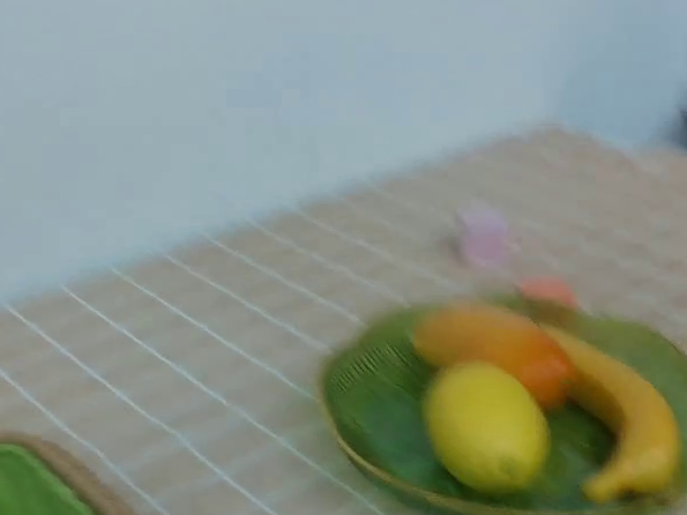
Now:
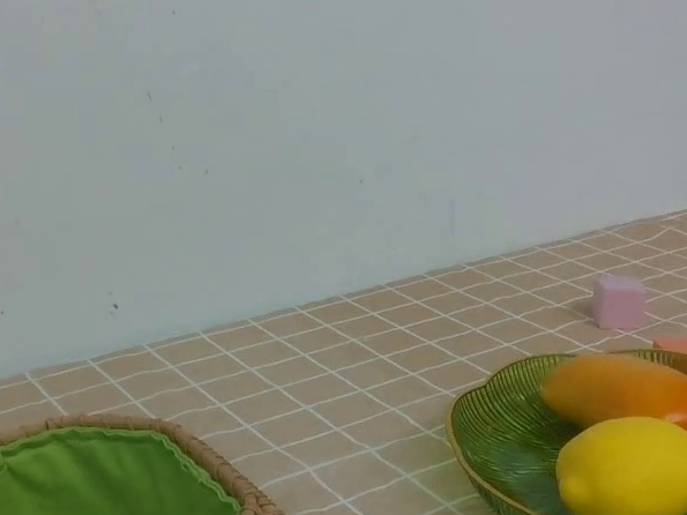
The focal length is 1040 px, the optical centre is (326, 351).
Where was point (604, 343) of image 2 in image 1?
[468, 283]
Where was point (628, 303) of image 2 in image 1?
[490, 238]
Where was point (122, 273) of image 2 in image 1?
out of view
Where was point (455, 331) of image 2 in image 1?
[324, 274]
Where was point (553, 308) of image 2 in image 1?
[419, 244]
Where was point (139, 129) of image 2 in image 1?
out of view
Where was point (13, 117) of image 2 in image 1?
out of view
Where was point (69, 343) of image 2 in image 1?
out of view
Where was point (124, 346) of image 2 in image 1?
out of view
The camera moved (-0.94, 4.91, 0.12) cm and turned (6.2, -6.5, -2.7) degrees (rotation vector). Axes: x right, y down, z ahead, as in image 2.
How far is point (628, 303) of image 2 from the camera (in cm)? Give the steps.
Match in image 1: (490, 238)
Lens distortion: small
With the camera's turn undone = (490, 238) rotated by (-6.2, 6.5, 2.7) degrees = (615, 360)
Shift in y = 360 − 303 = 57 px
Pixels from centre = 360 − 351 = 9 px
Depth = (focal length × move down − pixels from centre × move ahead) ÷ shift = (1040 × 4.91 − 9 × 0.12) ÷ 57 = (5106.4 − 1.08) ÷ 57 = 5105.32 ÷ 57 = 89.6 cm
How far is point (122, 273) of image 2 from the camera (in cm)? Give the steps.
Match in image 1: out of view, so can't triangulate
Depth ≈ 82.7 cm
